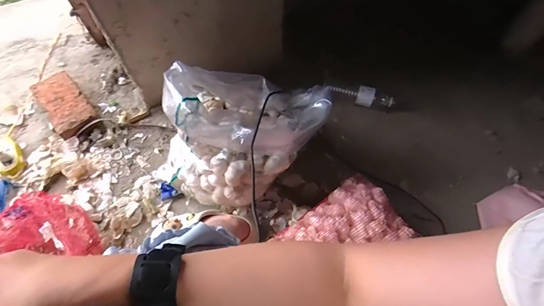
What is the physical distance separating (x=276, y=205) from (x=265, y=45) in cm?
47.0

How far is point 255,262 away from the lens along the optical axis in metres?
0.263

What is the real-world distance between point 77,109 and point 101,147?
0.132m

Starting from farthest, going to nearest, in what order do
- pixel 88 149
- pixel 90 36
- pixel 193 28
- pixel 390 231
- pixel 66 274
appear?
pixel 90 36, pixel 88 149, pixel 193 28, pixel 390 231, pixel 66 274

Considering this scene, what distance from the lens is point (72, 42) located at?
1.037m

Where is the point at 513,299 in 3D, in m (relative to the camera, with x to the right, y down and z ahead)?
(0.140, 0.085, 0.174)

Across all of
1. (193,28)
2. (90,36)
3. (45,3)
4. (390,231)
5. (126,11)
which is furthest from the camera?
(45,3)

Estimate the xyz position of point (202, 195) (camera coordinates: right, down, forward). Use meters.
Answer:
(-0.162, 0.098, 0.701)

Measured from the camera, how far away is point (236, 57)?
2.908ft

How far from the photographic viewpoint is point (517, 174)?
0.817 m

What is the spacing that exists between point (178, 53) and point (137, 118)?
24.1cm

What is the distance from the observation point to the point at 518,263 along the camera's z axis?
171 millimetres

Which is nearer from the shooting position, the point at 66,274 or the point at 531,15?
the point at 66,274

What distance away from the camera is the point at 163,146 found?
33.81 inches

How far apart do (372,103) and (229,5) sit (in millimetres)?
487

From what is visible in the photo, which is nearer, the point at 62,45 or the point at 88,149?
the point at 88,149

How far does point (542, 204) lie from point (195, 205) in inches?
33.93

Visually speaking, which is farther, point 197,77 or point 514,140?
point 514,140

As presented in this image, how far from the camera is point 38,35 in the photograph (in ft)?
3.800

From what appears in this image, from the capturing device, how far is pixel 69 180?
80.3 cm

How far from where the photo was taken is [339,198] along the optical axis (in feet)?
2.211

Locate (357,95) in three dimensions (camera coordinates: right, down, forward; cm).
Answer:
(25.3, -17.1, 89.4)

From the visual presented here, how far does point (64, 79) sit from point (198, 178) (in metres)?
0.577
